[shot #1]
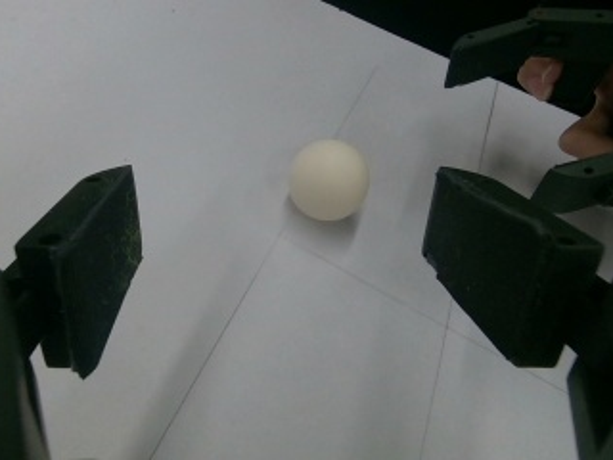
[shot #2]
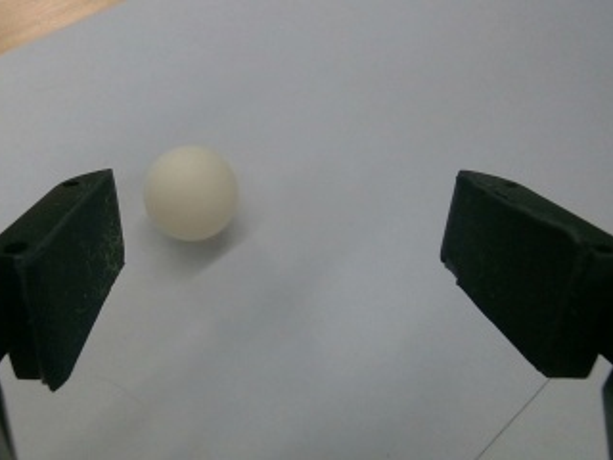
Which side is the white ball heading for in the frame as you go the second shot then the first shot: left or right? right
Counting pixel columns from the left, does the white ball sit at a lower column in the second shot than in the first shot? yes
